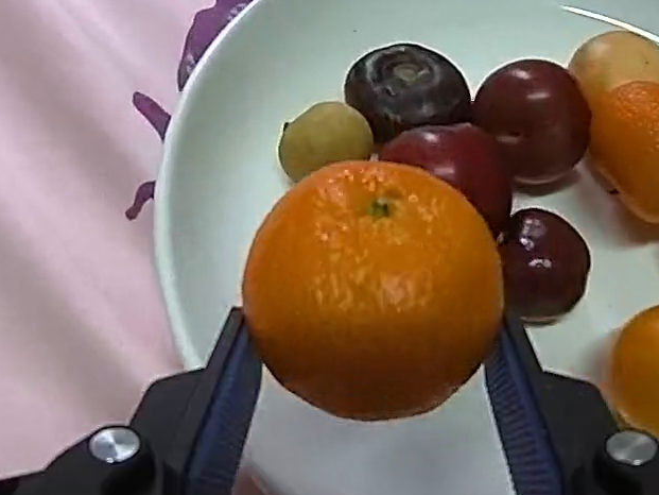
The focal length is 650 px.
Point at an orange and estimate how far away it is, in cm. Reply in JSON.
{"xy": [373, 304], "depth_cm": 9.4}
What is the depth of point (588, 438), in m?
0.079
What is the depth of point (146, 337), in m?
0.176
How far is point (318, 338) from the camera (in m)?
0.095
